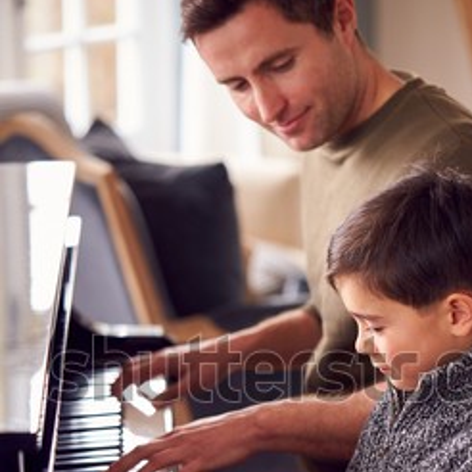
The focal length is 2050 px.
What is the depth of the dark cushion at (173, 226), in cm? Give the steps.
Edges: (100, 120), (203, 315)
Real span ≈ 38.2 cm
Span in pixels = √((203 − 100)² + (315 − 120)²) = 221 px
Distance = focal length × real span / span in pixels = 2050 × 38.2 / 221 = 354.3 cm
